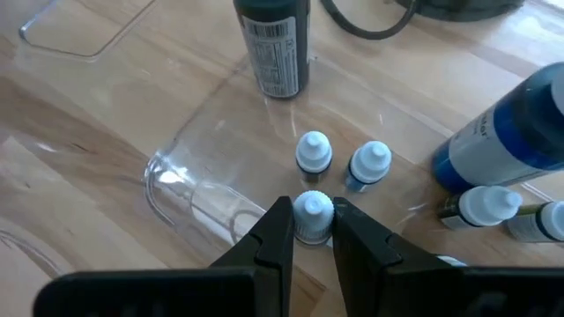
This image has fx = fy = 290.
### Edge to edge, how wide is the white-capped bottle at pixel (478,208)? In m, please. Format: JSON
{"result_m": 0.018}

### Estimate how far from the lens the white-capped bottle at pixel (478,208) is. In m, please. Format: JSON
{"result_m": 0.127}

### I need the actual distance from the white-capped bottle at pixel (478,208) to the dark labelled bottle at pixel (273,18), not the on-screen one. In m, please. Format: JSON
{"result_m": 0.123}

